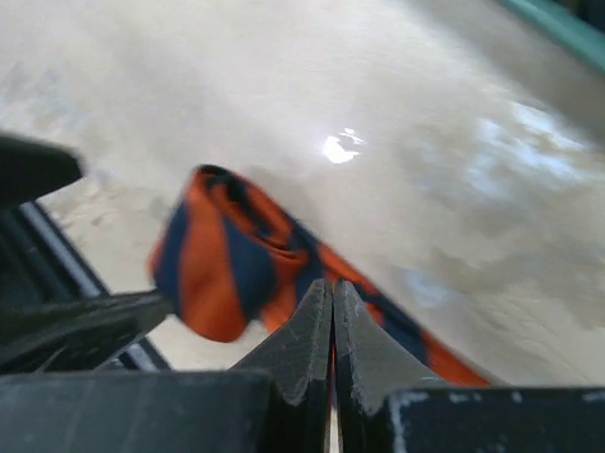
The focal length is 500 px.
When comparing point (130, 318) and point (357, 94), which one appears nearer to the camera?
point (130, 318)

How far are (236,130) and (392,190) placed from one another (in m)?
0.092

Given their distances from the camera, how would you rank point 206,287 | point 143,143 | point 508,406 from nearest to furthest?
point 508,406
point 206,287
point 143,143

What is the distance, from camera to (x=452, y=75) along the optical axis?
19.2 cm

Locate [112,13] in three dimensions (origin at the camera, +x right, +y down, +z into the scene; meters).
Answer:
(-0.114, -0.129, 0.307)

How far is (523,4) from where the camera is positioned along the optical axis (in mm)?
99

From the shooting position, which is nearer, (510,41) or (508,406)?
(508,406)

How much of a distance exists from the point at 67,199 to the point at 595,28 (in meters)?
0.324

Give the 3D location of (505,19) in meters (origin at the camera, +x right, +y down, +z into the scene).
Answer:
(0.076, -0.077, 0.180)

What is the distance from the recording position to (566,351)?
17.4 cm

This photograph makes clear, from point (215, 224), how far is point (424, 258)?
0.087m

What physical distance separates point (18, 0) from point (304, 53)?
0.254m

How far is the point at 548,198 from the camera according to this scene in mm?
175

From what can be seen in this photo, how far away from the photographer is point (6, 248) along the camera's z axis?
0.369 meters

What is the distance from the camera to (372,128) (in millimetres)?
213

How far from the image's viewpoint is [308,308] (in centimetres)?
11.9

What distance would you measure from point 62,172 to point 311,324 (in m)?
0.127

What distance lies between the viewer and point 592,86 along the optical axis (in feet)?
0.540

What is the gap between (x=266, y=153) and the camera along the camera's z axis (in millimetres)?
247

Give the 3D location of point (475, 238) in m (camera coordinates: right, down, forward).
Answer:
(0.068, 0.005, 0.191)

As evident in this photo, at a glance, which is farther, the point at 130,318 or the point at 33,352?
the point at 130,318

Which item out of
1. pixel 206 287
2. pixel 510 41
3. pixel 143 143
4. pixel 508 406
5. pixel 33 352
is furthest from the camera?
pixel 143 143

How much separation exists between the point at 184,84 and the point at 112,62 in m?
0.065
